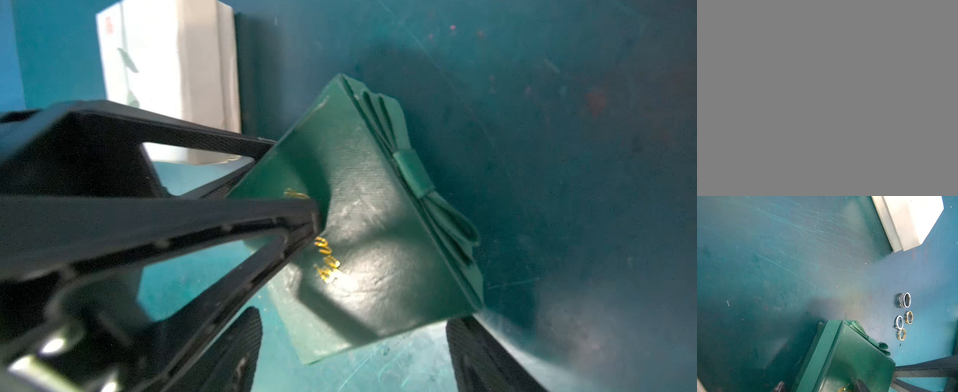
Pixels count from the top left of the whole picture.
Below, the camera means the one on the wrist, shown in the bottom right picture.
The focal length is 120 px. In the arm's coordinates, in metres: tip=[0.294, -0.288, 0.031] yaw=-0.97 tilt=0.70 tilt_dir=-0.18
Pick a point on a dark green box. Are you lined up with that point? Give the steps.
Dark green box: pixel (846, 355)
Where the gripper would land if lowered straight down: (820, 379)
Gap right in the picture ~ 0.014 m
Gap up in the picture ~ 0.018 m
Picture right, in the arm's axes = (cos(yaw), sin(yaw)) = (cos(-0.97), sin(-0.97)) = (0.565, -0.825)
Picture up, in the arm's axes = (-sin(yaw), cos(yaw)) = (0.825, 0.565)
Move = gap right * picture right + gap up * picture up = 0.014 * (0.565, -0.825) + 0.018 * (0.825, 0.565) = (0.023, -0.001) m
New position = tip + move = (0.294, -0.288) + (0.023, -0.001) = (0.317, -0.289) m
Length of the move = sqrt(0.023**2 + (-0.001)**2) = 0.023 m
Lined up (within 0.02 m)? 0.023 >= 0.02, so no
